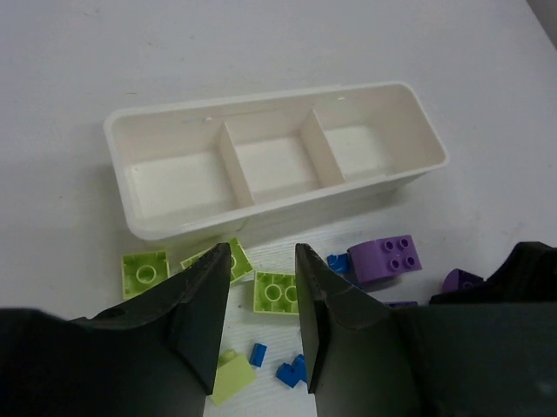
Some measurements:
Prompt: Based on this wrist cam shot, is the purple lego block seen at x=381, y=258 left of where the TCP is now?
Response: No.

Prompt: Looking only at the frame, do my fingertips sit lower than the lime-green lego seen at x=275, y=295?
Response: No.

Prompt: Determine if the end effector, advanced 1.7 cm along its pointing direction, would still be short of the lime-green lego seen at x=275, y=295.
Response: Yes.

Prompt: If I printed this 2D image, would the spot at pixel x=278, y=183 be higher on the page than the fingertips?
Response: Yes.

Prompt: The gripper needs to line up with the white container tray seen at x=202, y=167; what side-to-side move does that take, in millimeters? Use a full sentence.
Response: Relative to the jaws, the side-to-side position of the white container tray seen at x=202, y=167 is 63 mm to the left.

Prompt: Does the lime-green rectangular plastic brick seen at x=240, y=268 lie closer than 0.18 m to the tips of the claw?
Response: Yes.

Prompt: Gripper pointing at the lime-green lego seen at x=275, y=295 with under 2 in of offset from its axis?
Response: No.

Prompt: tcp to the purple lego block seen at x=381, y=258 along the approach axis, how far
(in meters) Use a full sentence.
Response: The forward distance from the fingertips along the tool axis to the purple lego block seen at x=381, y=258 is 0.067 m.

